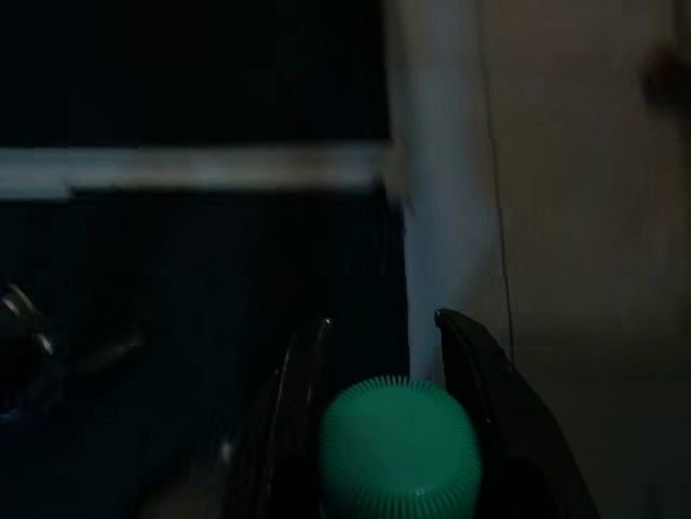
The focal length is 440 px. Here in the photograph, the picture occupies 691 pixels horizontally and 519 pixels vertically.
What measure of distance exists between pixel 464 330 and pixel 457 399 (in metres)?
0.015

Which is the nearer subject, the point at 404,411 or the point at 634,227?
the point at 404,411

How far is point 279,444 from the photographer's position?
2.64 inches

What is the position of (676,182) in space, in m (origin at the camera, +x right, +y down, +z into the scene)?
(0.630, -0.135, 0.825)

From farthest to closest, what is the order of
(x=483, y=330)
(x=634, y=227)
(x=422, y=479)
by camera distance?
(x=634, y=227)
(x=483, y=330)
(x=422, y=479)

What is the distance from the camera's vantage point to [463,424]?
0.235 ft

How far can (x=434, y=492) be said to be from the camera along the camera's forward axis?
0.211ft

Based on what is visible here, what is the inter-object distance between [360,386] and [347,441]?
1.1cm

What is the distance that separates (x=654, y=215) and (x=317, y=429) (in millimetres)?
951

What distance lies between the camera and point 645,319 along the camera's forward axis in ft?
2.600

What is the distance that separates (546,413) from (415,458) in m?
0.028

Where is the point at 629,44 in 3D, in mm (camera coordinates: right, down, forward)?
(561, -410, 856)

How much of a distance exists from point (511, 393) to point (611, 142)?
35.98 inches

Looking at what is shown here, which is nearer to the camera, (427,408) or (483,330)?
(427,408)

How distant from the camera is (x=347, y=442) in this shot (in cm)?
6.9

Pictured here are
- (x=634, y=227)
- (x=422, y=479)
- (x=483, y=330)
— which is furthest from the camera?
(x=634, y=227)

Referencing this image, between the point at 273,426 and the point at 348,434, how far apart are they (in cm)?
1.2

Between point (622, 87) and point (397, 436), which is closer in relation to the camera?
point (397, 436)

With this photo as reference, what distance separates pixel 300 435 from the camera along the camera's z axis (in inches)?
2.69

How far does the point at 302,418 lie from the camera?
0.071 meters

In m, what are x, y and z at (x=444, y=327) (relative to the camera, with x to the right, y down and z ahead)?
(0.022, 0.016, 0.096)

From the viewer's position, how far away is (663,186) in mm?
822

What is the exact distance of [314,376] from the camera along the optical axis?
0.080m
